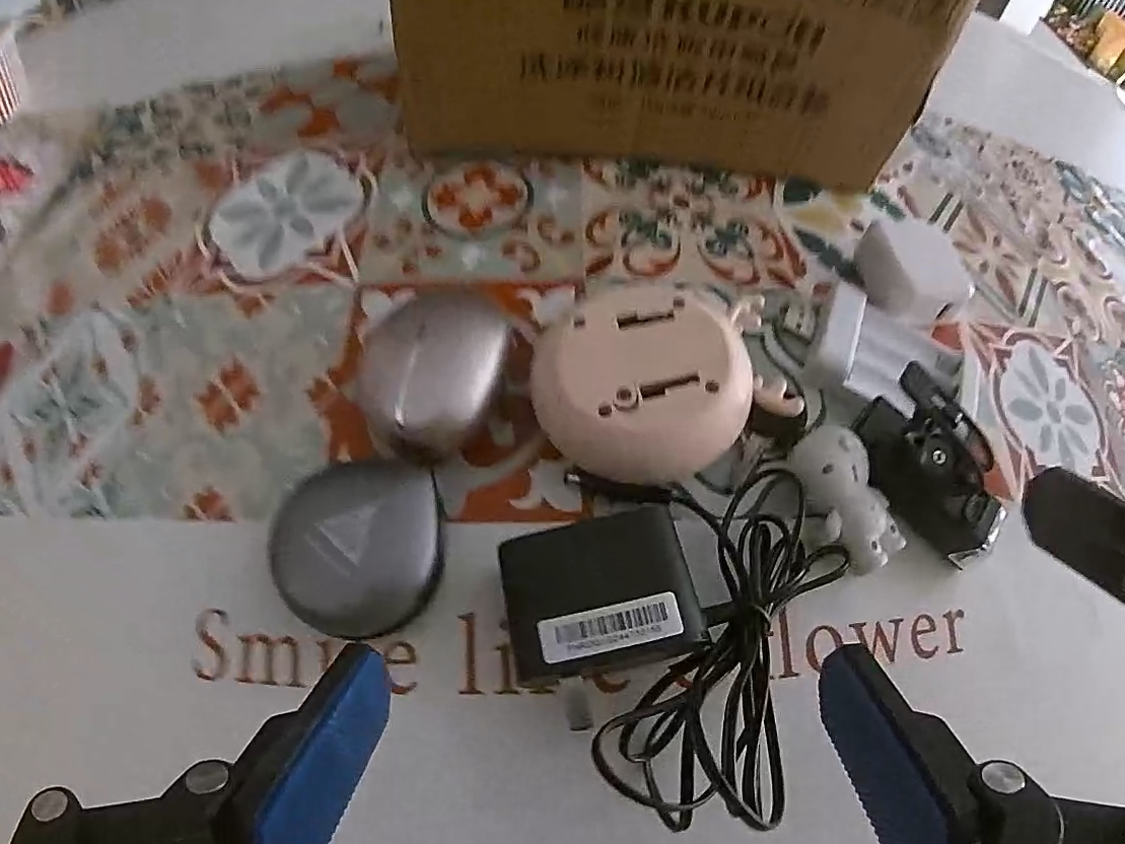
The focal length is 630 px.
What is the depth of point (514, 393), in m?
0.22
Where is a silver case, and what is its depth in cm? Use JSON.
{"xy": [434, 374], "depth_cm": 18.7}
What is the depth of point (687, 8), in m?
0.18
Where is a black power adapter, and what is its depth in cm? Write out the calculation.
Pixel: (602, 592)
Edge pixels: (506, 617), (690, 575)
Apparent span = √((690 − 506)² + (617 − 575)²) = 189 px
Actual span ≈ 5.1 cm
Distance = focal length × actual span / apparent span = 630 × 5.1 / 189 = 17.0 cm
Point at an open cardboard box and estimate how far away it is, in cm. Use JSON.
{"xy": [662, 19], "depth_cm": 18.9}
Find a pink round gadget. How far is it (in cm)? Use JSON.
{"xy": [642, 384], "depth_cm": 18.5}
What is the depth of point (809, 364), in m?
0.23
